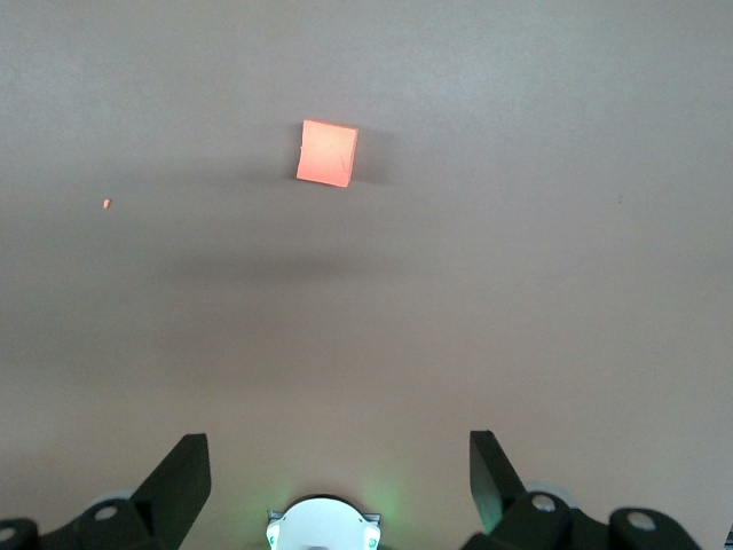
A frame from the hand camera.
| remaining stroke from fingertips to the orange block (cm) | 33.7 |
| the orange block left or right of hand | left |
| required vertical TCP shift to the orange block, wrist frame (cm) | 16.6 up |
